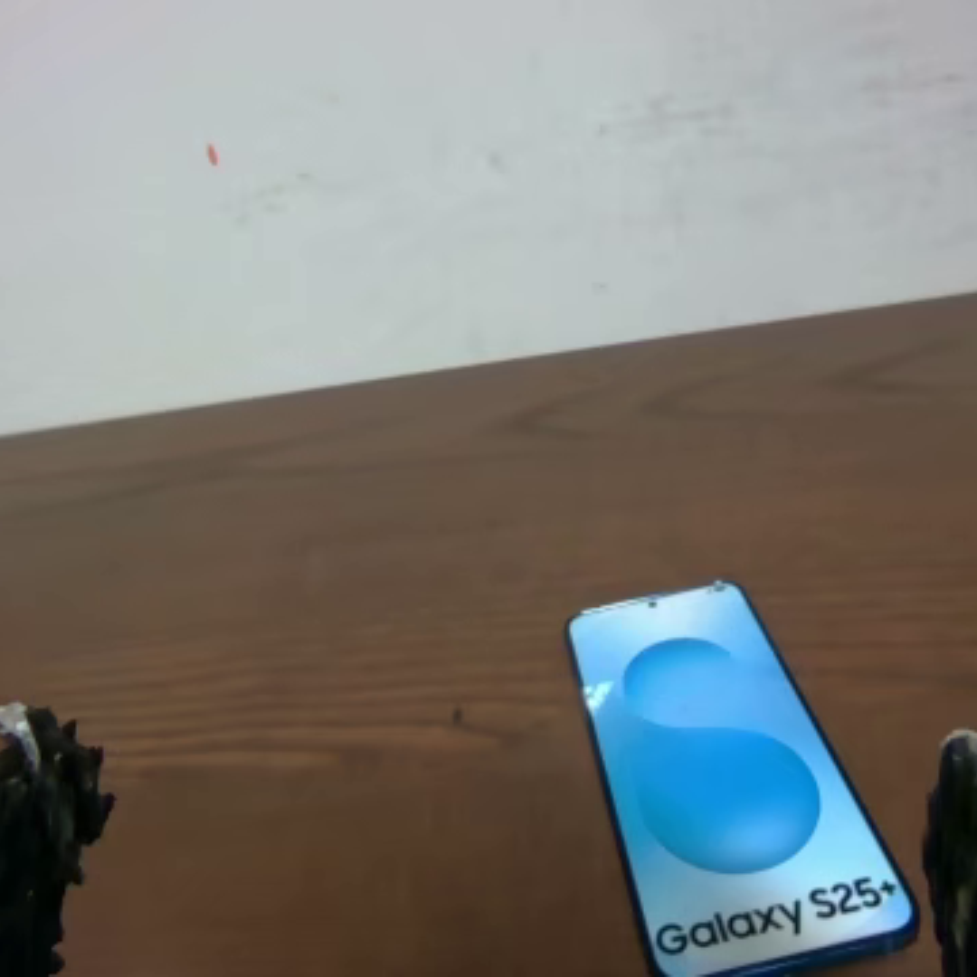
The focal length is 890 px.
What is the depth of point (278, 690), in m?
0.370
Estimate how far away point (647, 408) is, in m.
0.528
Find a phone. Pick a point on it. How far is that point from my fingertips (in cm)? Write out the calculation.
Where the fingertips would meet: at (510, 801), depth ~ 9.5 cm
Phone: at (769, 891), depth ~ 25.0 cm
Forward = object depth - fingertip depth = 25.0 - 9.5 = 15.5 cm
Right of the fingertips ~ 7.2 cm
Down from the fingertips ~ 8.1 cm
Distance = sqrt(forward**2 + right**2 + down**2) = sqrt(15.5**2 + 7.2**2 + 8.1**2) = 18.9 cm
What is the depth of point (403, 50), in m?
0.522
